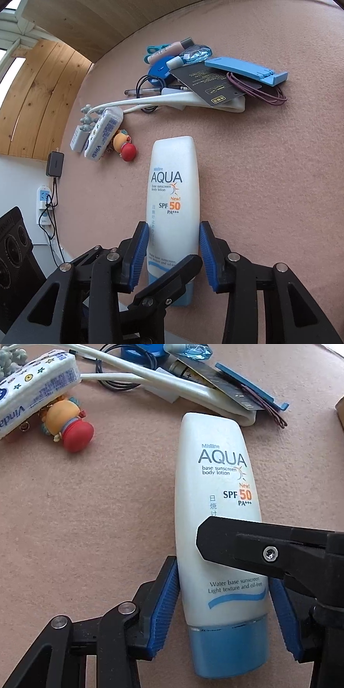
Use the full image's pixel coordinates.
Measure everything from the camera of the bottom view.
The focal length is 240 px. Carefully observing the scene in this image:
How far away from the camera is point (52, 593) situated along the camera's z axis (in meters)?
0.12

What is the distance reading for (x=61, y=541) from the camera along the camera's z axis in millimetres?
133

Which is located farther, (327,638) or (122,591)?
(122,591)

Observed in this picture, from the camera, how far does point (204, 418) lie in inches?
4.93

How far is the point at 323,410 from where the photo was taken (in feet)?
0.73

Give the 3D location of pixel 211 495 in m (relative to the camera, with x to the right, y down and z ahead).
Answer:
(0.019, -0.010, 0.111)

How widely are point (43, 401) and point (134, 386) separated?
0.248 feet

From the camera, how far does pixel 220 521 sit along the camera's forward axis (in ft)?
0.30

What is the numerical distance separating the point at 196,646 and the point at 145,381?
18.0 cm

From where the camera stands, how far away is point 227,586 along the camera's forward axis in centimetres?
10.1

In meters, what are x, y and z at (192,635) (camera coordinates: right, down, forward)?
(0.007, 0.058, 0.105)

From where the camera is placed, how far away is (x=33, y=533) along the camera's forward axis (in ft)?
0.43

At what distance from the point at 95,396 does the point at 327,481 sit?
21.9 cm

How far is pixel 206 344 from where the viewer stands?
192mm

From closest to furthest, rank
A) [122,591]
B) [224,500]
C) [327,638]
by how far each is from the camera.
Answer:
1. [327,638]
2. [224,500]
3. [122,591]

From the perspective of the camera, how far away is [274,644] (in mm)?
133

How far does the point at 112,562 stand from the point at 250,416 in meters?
0.15

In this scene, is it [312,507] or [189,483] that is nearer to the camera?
[189,483]

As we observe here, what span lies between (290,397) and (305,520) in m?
0.14

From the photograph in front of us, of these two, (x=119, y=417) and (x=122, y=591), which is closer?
(x=122, y=591)

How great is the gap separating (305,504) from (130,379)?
17.4cm

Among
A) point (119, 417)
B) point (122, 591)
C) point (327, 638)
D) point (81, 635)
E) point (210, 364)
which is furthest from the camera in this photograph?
point (210, 364)

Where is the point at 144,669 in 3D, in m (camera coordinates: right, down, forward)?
(-0.021, 0.089, 0.118)
